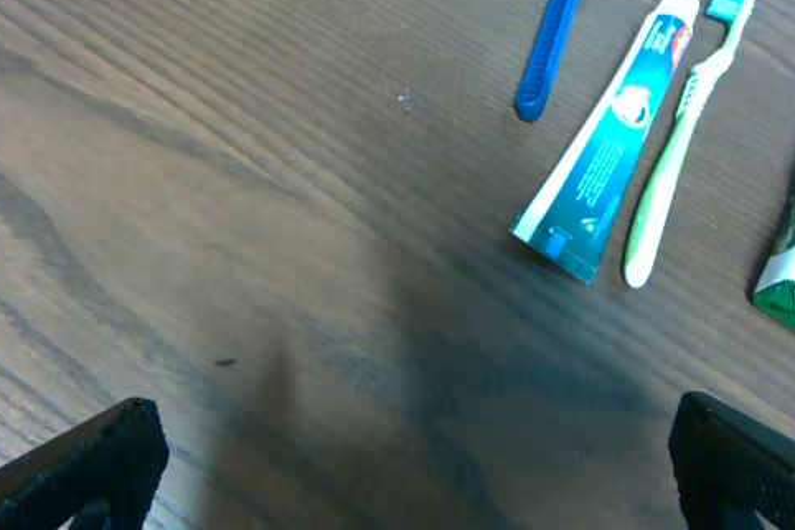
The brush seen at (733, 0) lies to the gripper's right.
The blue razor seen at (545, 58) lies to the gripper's right.
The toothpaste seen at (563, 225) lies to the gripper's right.
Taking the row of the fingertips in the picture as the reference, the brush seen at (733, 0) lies above it.
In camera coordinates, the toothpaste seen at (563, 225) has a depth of 19 cm.
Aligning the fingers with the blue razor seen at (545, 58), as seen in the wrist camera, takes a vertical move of 4 cm up.
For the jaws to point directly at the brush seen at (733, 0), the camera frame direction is up.
